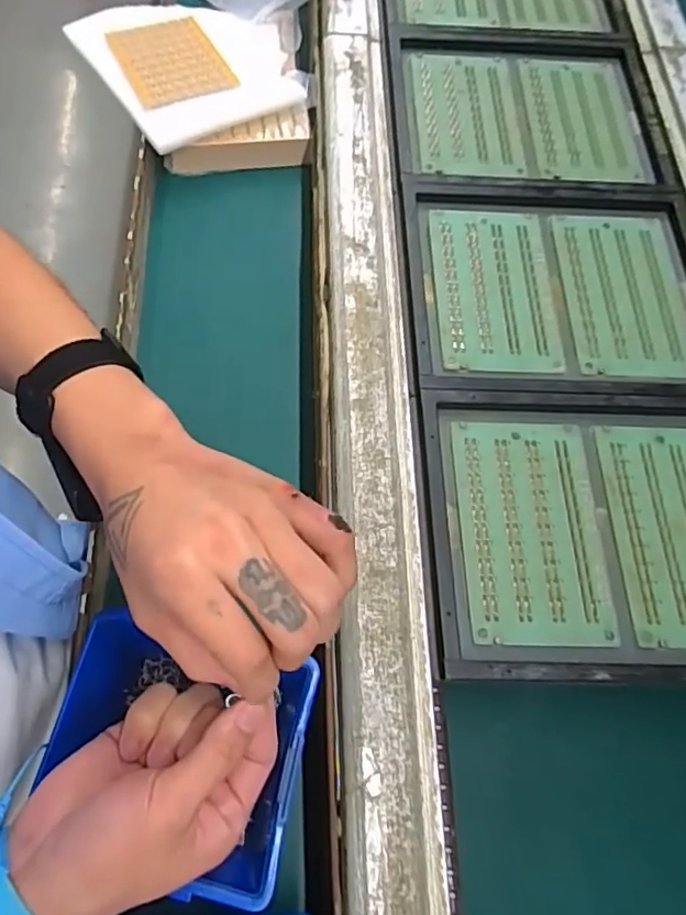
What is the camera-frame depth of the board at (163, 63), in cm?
56.6
